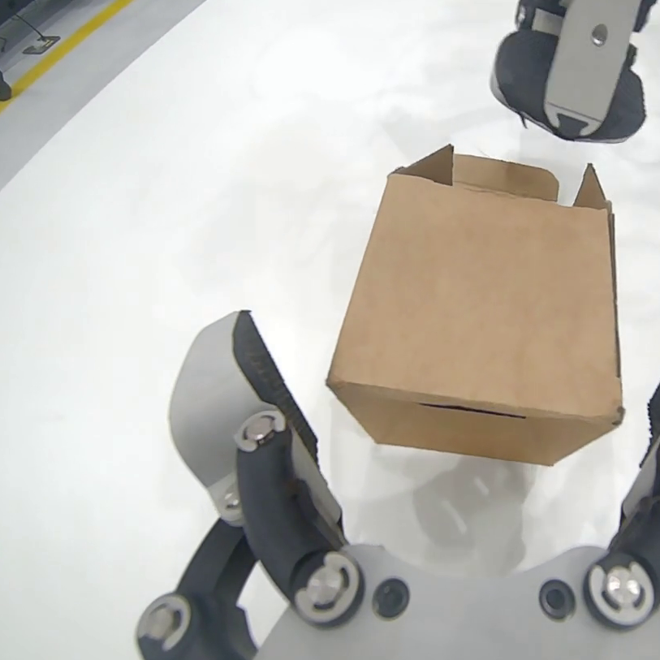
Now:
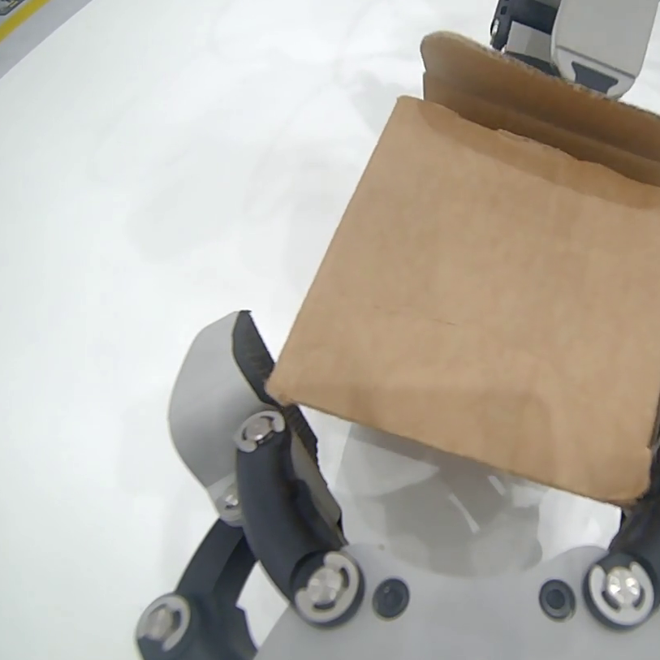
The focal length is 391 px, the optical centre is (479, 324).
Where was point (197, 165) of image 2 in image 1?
[246, 199]
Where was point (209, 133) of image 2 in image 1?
[255, 171]
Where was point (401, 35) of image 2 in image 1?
[424, 76]
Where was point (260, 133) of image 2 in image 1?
[300, 170]
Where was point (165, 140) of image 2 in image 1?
[217, 178]
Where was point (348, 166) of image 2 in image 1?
[378, 198]
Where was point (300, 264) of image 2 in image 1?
[339, 285]
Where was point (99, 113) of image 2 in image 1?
[156, 154]
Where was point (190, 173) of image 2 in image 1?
[240, 207]
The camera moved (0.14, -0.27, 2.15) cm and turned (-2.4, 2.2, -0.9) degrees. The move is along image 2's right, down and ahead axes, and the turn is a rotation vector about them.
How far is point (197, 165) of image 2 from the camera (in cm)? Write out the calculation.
Match in image 1: (246, 199)
Lens distortion: too large to triangulate
Depth ≈ 19.3 cm
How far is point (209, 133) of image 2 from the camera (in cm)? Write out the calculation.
Match in image 1: (255, 171)
Lens distortion: too large to triangulate
Depth ≈ 20.4 cm
